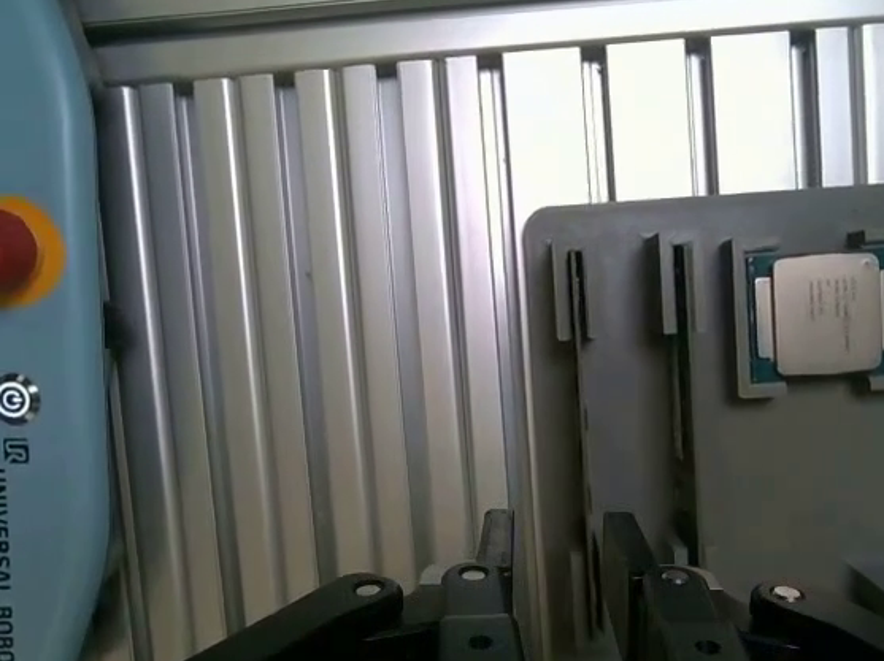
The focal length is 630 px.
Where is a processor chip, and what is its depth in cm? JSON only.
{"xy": [827, 294], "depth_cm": 22.0}
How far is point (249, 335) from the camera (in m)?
0.251
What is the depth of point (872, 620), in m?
0.093
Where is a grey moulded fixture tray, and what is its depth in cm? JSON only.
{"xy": [781, 484], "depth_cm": 23.8}
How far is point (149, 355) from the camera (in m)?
0.253
